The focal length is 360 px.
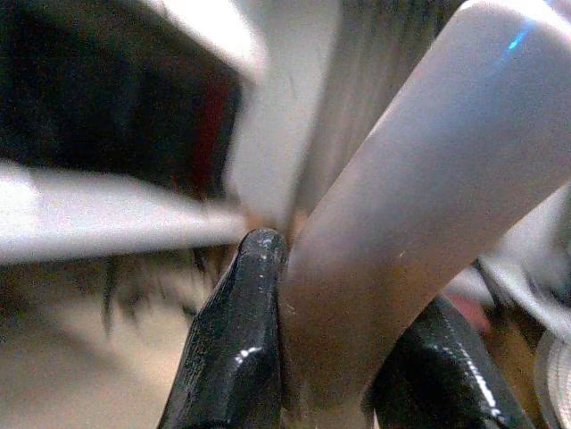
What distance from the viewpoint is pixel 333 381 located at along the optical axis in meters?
0.064

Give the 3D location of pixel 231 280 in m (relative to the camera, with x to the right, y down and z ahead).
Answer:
(-0.010, 0.012, 0.064)

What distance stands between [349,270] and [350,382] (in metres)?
0.022

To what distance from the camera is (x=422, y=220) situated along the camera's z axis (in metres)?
0.055

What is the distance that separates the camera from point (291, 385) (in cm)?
6.6

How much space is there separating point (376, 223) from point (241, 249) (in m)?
0.030

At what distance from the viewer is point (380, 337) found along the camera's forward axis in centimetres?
5.9

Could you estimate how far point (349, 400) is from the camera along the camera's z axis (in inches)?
2.59

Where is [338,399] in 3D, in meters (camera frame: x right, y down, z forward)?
(0.010, 0.034, 0.066)

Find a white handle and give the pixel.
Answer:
(419,179)

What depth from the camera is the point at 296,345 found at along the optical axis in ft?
0.206

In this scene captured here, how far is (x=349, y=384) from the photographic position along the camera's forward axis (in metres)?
0.064

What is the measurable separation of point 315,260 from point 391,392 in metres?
0.026

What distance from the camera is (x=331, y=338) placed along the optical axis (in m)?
0.060
